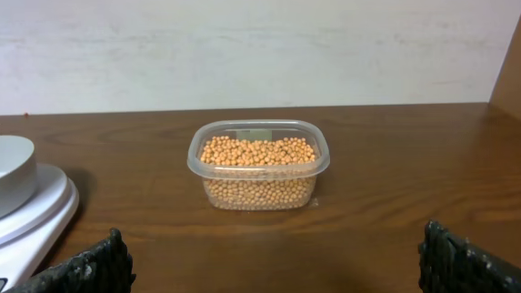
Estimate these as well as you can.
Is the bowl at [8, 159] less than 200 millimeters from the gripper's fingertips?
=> No
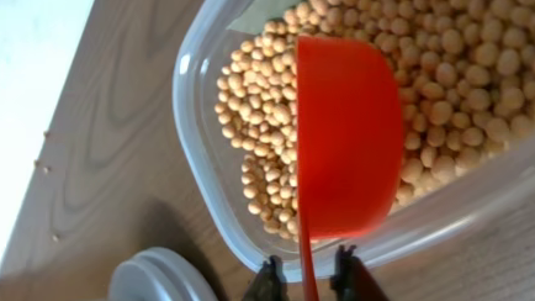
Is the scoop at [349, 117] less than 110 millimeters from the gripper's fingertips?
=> Yes
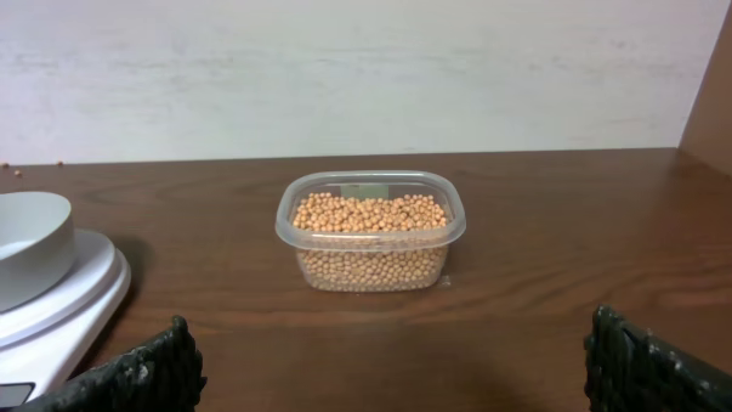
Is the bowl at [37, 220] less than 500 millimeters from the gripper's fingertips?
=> Yes
